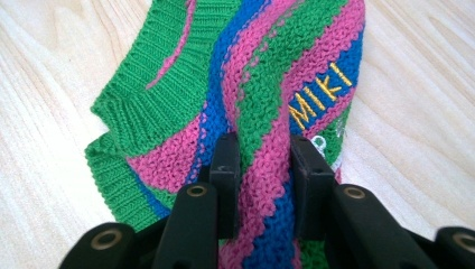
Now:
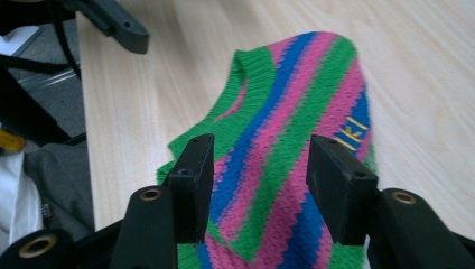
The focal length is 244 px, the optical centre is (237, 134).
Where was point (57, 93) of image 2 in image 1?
out of view
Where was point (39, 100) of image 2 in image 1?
out of view
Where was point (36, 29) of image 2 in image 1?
out of view
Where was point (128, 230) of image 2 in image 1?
on the gripper
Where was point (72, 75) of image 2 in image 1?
out of view
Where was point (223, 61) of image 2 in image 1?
out of view
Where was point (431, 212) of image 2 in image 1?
on the gripper
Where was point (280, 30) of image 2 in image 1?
out of view
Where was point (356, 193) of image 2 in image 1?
on the gripper
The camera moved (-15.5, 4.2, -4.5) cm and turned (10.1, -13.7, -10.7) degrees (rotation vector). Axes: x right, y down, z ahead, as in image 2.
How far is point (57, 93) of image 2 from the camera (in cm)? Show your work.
In image 1: out of view, so can't triangulate
Depth by eye ≈ 108.7 cm
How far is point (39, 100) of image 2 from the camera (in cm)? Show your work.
In image 1: out of view, so can't triangulate
Depth by eye ≈ 108.3 cm
